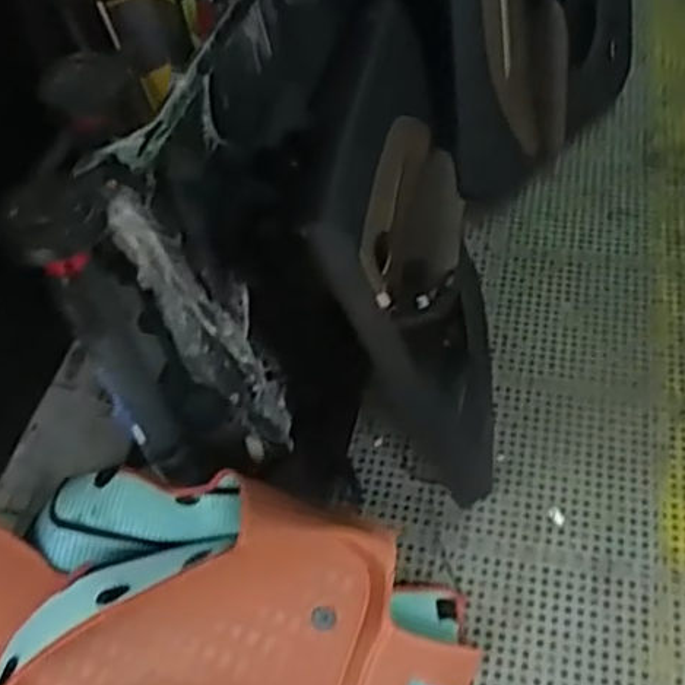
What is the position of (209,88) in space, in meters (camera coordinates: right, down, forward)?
(-0.213, -0.419, 1.330)

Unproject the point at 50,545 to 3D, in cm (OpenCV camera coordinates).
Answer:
(-48.2, 33.4, 142.4)

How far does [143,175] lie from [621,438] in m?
1.150

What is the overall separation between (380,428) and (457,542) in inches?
11.61

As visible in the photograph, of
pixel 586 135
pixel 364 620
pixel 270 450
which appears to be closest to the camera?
pixel 364 620

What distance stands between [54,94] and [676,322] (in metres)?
1.453

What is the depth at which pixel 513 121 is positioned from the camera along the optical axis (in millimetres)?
2182

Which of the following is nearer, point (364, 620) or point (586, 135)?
point (364, 620)

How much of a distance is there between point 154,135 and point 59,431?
874mm

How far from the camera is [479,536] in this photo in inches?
64.31

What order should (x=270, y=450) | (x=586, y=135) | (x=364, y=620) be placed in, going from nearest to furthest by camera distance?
(x=364, y=620) < (x=270, y=450) < (x=586, y=135)

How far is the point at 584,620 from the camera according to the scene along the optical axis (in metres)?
1.522

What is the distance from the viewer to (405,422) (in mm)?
1746

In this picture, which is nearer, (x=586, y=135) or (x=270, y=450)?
(x=270, y=450)

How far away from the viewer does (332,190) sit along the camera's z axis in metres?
1.287

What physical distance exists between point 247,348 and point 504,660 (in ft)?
2.395

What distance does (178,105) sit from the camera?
127.8 cm

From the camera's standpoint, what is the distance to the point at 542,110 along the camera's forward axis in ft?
7.299

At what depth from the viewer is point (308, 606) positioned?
144.2 centimetres

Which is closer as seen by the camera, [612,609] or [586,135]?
[612,609]

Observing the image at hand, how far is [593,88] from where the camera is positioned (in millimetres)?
2413

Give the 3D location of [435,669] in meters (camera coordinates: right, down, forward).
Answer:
(0.166, 0.559, 1.425)

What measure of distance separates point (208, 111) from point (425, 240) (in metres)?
0.486
